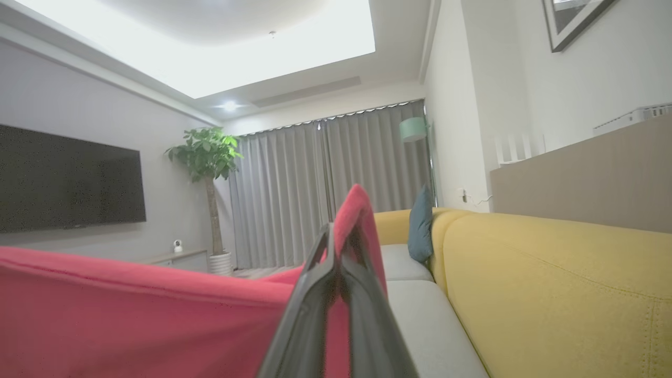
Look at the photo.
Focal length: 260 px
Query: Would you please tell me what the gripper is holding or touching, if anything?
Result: A piece of red fabric
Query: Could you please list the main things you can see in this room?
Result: Sofa, cushion, TV, plant, curtains, lamp, red fabric
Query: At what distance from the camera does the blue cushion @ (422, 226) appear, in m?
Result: 1.57 m
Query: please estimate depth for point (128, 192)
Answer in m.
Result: 2.35 m
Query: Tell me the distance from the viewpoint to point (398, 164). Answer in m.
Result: 3.49 m
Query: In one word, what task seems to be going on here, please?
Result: Folding
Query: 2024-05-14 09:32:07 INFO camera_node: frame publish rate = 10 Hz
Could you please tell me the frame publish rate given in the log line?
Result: 10 Hz
